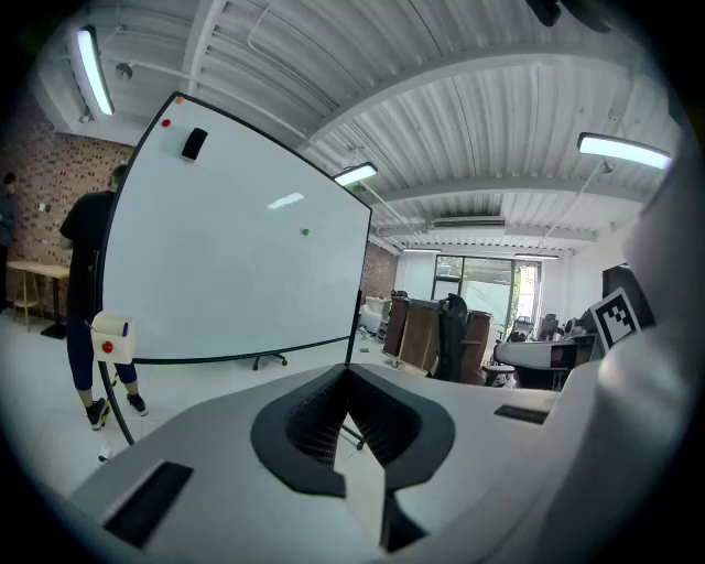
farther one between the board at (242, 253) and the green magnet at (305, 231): the green magnet
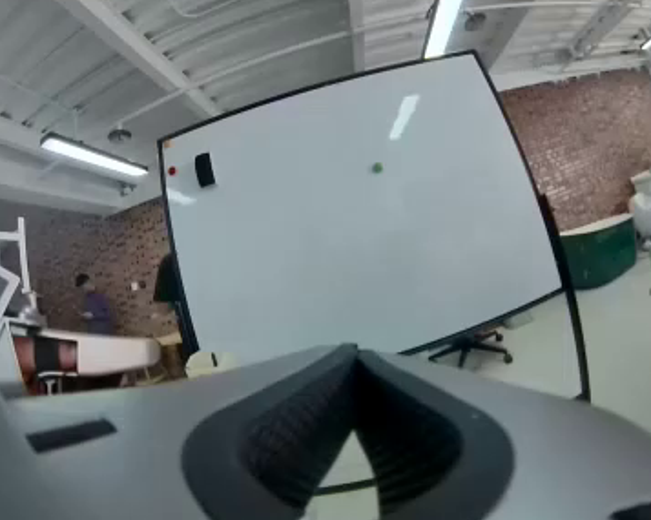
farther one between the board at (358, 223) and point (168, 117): point (168, 117)
